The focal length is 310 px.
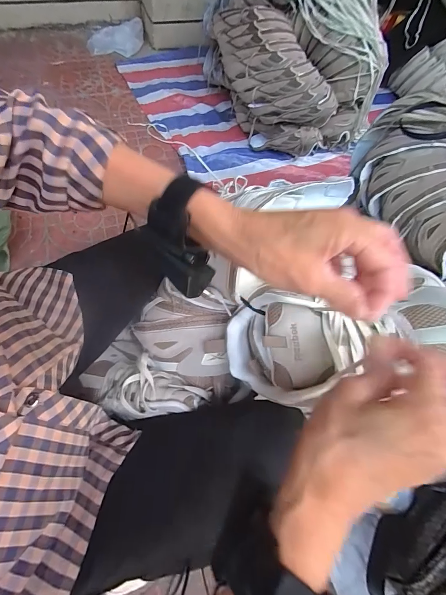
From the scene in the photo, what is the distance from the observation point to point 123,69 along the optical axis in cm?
115.5

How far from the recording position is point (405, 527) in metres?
0.673

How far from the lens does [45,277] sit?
0.396 metres

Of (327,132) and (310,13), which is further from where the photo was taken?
(327,132)

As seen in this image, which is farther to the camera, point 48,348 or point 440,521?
point 440,521

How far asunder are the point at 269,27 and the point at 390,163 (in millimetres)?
626

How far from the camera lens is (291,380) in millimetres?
349

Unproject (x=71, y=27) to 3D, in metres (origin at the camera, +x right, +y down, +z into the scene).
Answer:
(-0.703, -1.251, 1.146)

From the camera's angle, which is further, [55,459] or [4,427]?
[55,459]

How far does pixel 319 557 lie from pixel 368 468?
5.0 cm

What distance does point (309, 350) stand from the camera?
0.349 metres

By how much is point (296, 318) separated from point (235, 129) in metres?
0.988

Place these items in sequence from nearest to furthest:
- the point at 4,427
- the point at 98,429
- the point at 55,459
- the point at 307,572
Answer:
the point at 307,572
the point at 4,427
the point at 55,459
the point at 98,429

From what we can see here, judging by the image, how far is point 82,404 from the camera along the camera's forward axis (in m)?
0.324

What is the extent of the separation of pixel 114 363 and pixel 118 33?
1574 mm

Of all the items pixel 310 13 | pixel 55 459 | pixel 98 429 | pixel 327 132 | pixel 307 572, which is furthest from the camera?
pixel 327 132

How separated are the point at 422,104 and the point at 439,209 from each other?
0.610 feet

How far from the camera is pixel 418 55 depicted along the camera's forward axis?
3.630ft

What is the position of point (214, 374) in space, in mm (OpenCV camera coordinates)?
(-17, 91, 429)

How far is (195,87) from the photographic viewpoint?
1.185 meters

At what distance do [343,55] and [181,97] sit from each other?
1.992 ft

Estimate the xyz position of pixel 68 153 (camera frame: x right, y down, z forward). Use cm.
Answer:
(-11.9, -11.0, 20.7)

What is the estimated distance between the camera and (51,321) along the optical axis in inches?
15.17
